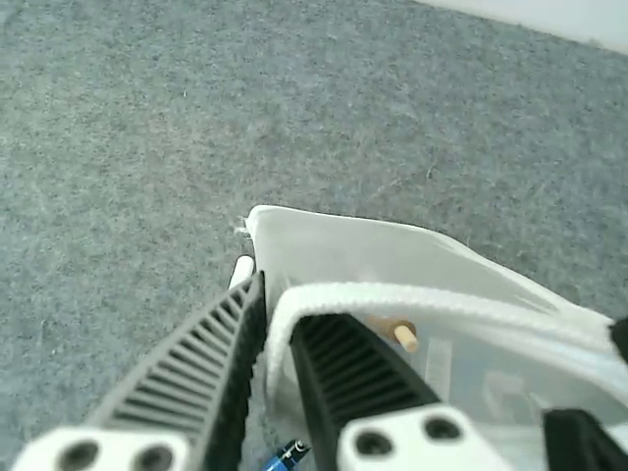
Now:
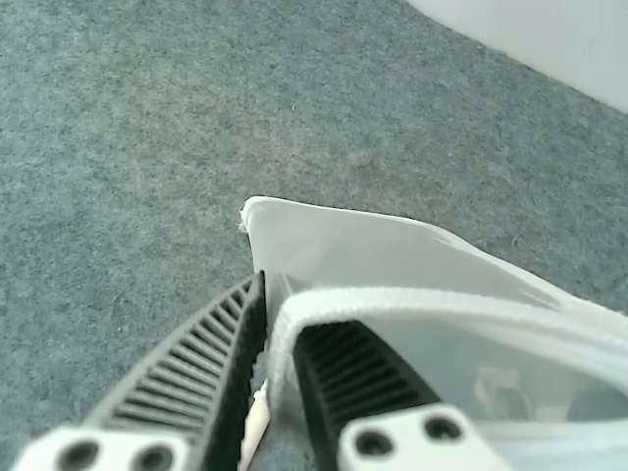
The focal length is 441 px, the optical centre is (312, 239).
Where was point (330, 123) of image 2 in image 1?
[224, 101]
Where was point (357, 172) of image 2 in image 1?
[261, 142]
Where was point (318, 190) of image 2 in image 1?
[226, 170]
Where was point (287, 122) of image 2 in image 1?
[181, 110]
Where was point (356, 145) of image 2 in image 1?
[256, 117]
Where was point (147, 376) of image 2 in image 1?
on the gripper
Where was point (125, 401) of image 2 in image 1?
on the gripper
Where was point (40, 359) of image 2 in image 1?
out of view
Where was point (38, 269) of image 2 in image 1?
out of view
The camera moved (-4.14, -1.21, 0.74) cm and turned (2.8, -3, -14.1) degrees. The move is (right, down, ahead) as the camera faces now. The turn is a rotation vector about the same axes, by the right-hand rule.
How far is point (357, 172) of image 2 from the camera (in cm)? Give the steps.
Same point in image 1: (261, 142)
Lens distortion: small
Corrected for the turn = (261, 142) rotated by (-2.8, 3, 14.1) degrees = (307, 158)
Disparity in x = 307 - 357 = -50 px
Pixels from centre = 307 - 312 = -5 px
Depth = (focal length × move right - pixels from centre × move ahead) / disparity = (441 × (-4.14) - (-5) × 0.74) / (-50) = (-1825.74 - (-3.7)) / (-50) = -1822.04 / (-50) = 36.4 cm
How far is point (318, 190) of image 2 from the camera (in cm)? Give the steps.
Same point in image 1: (226, 170)
Lens distortion: small
Corrected for the turn = (226, 170) rotated by (-2.8, 3, 14.1) degrees = (266, 176)
Disparity in x = 266 - 318 = -52 px
Pixels from centre = 266 - 312 = -46 px
Depth = (focal length × move right - pixels from centre × move ahead) / disparity = (441 × (-4.14) - (-46) × 0.74) / (-52) = (-1825.74 - (-34.04)) / (-52) = -1791.7 / (-52) = 34.5 cm
